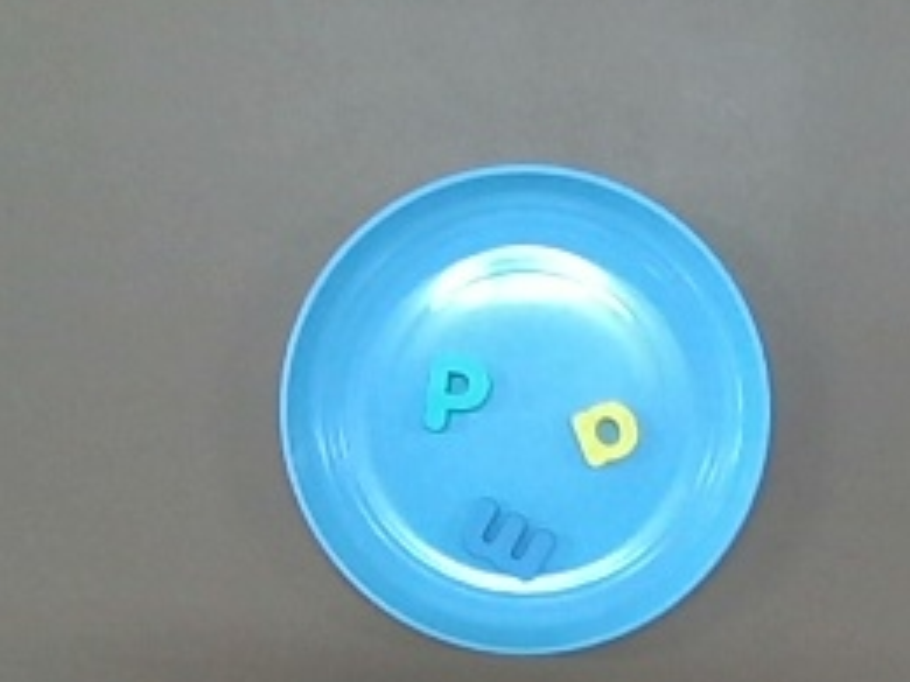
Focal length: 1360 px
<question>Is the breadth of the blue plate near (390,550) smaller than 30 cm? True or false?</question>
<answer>true</answer>
